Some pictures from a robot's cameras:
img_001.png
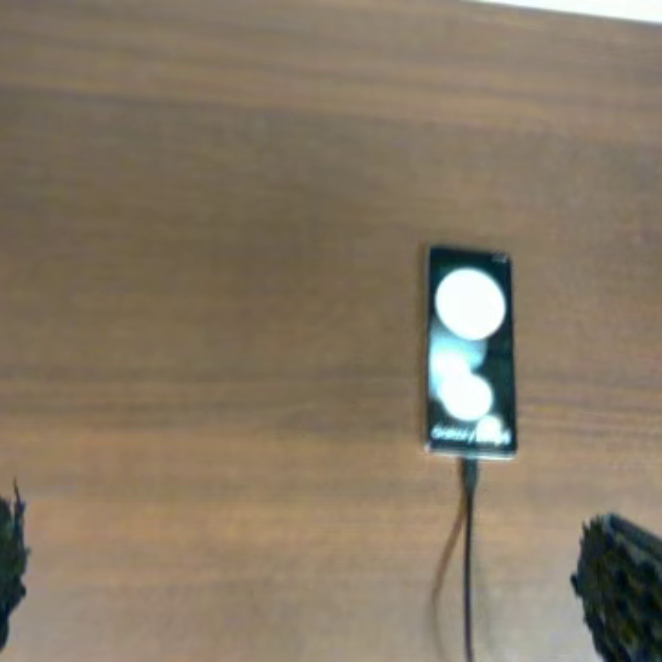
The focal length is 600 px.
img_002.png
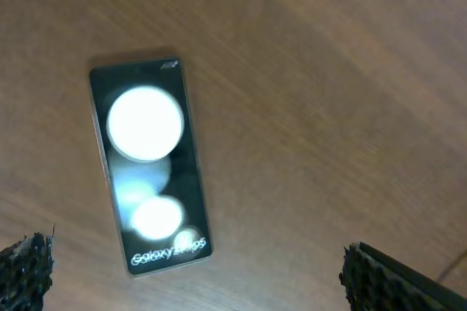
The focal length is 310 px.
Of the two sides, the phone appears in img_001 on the right.
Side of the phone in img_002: left.
